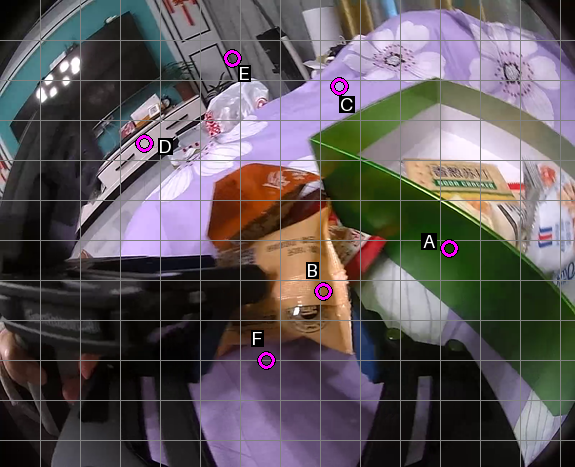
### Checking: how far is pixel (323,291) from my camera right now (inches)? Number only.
3.7

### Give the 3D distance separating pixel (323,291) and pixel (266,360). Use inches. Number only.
2.4

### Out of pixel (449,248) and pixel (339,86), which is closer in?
pixel (449,248)

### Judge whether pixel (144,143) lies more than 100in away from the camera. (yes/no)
no

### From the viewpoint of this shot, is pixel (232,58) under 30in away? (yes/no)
no

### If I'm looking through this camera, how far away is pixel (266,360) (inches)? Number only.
4.6

